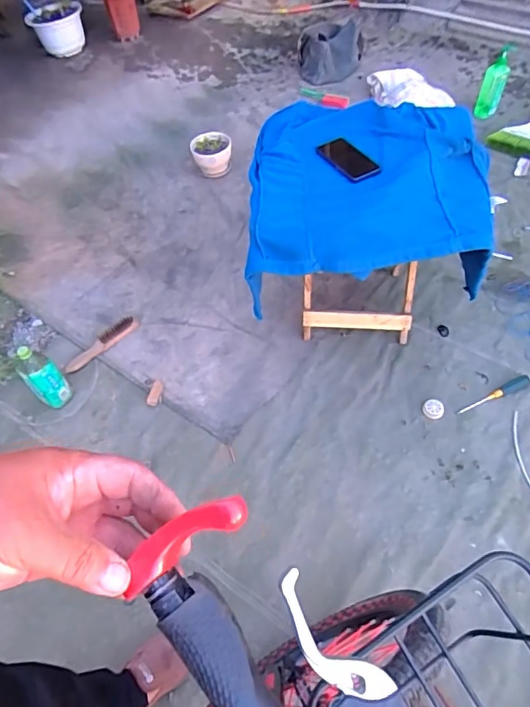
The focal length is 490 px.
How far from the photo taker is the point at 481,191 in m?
1.00

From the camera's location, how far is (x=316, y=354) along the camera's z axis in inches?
55.97

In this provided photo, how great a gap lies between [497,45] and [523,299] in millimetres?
1185

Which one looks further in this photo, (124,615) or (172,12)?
(172,12)

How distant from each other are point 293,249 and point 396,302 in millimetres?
594

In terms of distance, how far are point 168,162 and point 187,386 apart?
42.31 inches

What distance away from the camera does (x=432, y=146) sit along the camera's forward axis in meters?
1.07

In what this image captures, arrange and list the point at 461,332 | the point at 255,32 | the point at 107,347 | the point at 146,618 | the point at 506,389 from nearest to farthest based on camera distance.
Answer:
1. the point at 146,618
2. the point at 506,389
3. the point at 461,332
4. the point at 107,347
5. the point at 255,32

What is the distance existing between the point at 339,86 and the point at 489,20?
24.89 inches

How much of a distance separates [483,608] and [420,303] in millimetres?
802

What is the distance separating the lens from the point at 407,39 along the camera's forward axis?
2055 millimetres

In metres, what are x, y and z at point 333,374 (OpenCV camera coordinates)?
(0.191, 0.060, 1.376)

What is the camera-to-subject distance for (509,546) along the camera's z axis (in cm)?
108.1

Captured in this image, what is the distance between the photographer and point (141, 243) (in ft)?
5.87

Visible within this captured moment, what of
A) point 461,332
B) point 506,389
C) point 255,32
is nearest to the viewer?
point 506,389

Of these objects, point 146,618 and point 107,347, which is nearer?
point 146,618

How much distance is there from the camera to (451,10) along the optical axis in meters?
2.01

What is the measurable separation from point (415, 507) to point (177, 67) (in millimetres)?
2097

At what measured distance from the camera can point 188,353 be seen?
4.913 feet

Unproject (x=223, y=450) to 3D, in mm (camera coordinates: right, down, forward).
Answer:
(-112, 259, 1303)

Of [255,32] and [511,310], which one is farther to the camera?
[255,32]

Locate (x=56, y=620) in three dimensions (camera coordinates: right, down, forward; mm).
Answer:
(-452, 580, 1062)

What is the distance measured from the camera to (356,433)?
1262mm
